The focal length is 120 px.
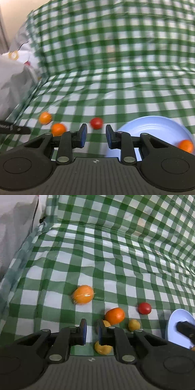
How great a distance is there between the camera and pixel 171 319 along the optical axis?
11.41 inches

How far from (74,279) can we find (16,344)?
0.21 m

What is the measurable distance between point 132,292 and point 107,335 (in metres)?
0.23

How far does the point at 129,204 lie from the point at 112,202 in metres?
0.06

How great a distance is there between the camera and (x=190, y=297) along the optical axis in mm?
407

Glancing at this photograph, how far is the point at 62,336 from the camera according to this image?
0.08 meters

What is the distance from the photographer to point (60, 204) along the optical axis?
1.087 feet

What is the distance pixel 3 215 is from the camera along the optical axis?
138mm

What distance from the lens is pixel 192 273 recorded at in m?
0.52

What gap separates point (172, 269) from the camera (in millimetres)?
460

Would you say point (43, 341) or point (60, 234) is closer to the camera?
point (43, 341)

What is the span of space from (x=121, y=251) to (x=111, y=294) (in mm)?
186

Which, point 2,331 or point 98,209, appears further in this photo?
point 98,209

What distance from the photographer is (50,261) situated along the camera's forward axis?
0.27m

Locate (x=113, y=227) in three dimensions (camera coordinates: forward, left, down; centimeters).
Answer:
(42.1, -6.1, -24.5)

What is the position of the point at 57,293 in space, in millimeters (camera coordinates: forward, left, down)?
(236, 79, 2)

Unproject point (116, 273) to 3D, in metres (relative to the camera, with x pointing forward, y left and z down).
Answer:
(0.327, -0.051, -0.051)

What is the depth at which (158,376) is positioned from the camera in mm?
43

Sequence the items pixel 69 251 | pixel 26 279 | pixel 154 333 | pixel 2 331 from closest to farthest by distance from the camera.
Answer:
pixel 2 331 → pixel 26 279 → pixel 154 333 → pixel 69 251

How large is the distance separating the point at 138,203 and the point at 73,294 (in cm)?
40.3

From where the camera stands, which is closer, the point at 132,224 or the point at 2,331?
the point at 2,331

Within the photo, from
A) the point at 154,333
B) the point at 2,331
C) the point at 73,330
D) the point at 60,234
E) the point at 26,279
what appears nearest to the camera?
the point at 73,330

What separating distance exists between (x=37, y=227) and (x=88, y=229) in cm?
18.2
